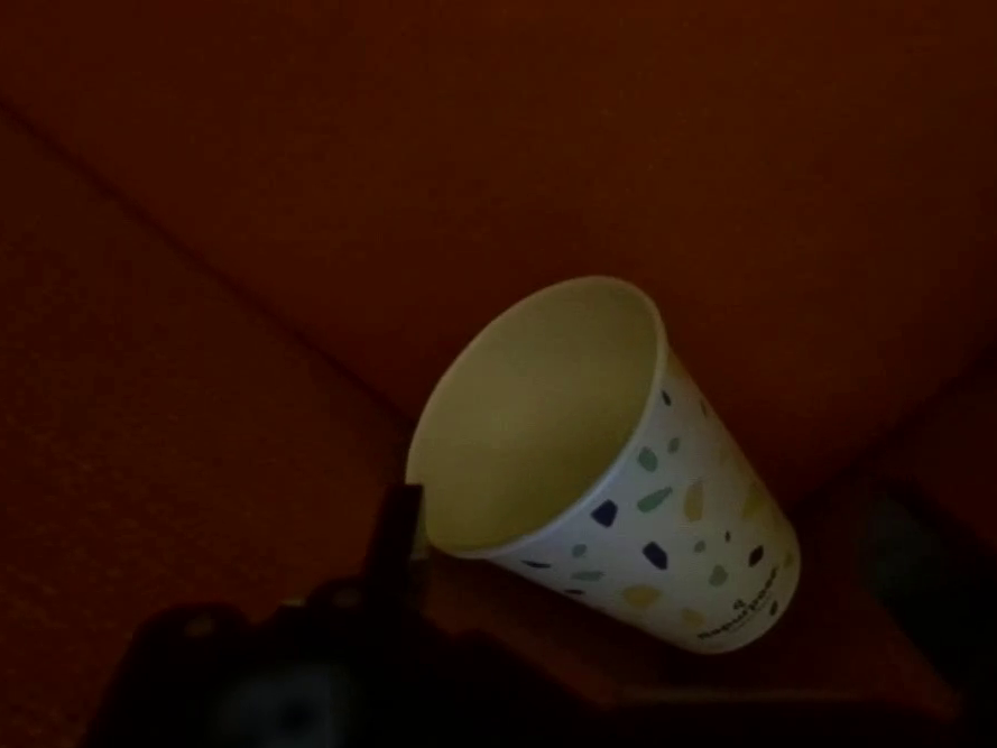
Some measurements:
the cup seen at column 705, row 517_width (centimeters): 7
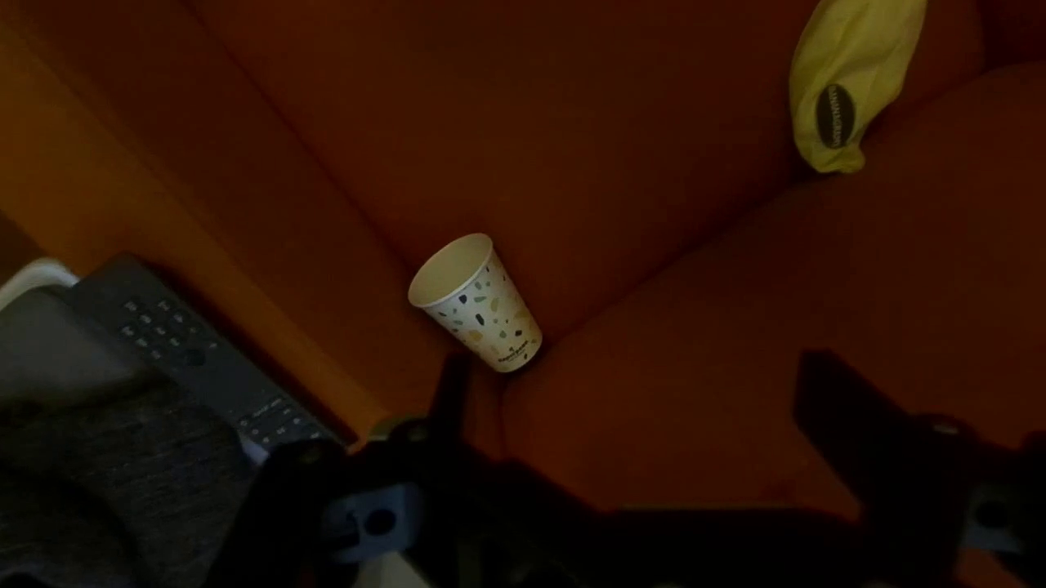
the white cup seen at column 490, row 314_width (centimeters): 7
